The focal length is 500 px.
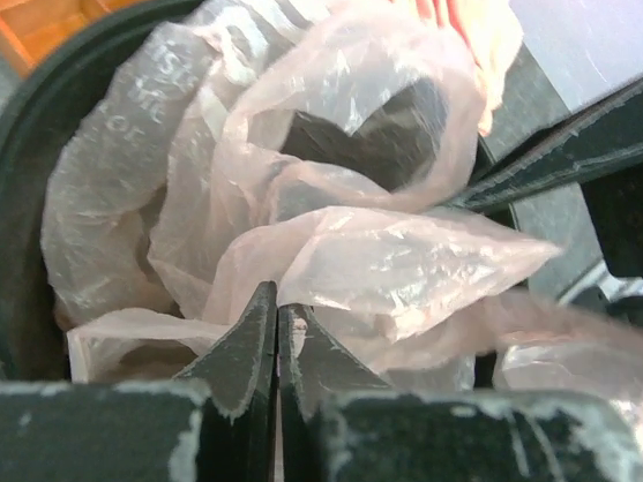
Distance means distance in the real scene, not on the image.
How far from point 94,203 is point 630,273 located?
0.723 feet

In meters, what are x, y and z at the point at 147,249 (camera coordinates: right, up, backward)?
(-0.088, -0.004, -0.246)

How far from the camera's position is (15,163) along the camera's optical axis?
174 mm

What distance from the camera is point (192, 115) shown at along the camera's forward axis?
0.648 feet

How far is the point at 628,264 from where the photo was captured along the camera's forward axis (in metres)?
0.176

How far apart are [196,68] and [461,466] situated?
202 mm

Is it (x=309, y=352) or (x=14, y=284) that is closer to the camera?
(x=309, y=352)

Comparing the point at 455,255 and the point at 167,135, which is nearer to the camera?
the point at 455,255

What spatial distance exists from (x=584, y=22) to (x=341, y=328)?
74.4 cm

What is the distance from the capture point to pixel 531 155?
0.138 metres

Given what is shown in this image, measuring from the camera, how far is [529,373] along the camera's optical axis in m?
0.148

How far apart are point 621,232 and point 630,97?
65mm

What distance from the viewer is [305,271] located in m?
0.130

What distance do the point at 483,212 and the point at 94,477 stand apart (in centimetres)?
13.4

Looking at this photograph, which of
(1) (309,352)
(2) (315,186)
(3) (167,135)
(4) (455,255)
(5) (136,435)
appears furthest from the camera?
(3) (167,135)

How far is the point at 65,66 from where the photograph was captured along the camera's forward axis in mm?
183

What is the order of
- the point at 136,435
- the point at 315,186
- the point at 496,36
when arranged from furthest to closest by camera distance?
the point at 496,36, the point at 315,186, the point at 136,435

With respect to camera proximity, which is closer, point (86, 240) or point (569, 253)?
point (86, 240)

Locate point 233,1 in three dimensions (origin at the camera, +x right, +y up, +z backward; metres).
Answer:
(-0.037, 0.100, -0.203)

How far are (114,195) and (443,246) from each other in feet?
0.535

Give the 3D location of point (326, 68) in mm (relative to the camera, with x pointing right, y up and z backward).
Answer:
(1, 58, -166)

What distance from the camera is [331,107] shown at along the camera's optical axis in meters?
0.166

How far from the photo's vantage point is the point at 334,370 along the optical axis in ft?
0.272
